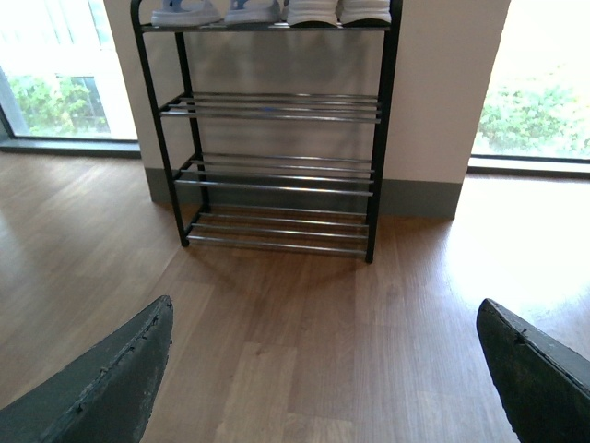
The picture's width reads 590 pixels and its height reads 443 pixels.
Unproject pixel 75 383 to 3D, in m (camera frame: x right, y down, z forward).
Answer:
(-0.040, 0.029, 0.066)

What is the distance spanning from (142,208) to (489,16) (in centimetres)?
107.7

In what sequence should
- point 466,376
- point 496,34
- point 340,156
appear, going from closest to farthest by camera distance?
point 466,376
point 496,34
point 340,156

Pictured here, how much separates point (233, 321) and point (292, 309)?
13.0cm

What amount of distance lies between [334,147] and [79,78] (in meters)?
1.112

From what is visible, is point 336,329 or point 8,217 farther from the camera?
point 8,217

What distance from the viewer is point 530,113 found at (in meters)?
1.227

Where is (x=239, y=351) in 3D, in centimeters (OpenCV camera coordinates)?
(-11.1, 24.7, 72.2)

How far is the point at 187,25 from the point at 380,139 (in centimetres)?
45.8

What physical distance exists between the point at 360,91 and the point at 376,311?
0.546 meters

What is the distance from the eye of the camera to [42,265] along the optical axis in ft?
3.113

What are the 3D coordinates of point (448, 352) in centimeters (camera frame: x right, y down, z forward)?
(29.7, 24.5, 70.8)

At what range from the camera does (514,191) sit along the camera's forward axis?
49.36 inches

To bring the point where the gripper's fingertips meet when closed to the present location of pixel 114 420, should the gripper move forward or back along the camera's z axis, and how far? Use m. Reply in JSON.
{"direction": "back", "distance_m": 0.028}

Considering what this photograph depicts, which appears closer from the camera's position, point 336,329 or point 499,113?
point 336,329

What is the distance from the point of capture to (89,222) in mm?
1110

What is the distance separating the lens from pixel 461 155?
1016 mm

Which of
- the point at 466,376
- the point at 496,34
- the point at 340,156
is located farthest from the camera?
the point at 340,156

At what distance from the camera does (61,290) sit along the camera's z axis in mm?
867

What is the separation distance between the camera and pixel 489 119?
4.135 ft

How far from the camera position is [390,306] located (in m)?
0.808

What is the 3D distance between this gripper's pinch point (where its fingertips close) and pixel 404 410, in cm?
61.6

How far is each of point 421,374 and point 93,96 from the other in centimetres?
155.8

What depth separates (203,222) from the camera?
43.49 inches

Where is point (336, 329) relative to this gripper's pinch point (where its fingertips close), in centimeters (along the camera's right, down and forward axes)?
(7.7, 19.1, 66.2)

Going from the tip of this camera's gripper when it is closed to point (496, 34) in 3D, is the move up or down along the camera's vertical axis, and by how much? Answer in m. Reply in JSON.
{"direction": "up", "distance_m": 0.458}
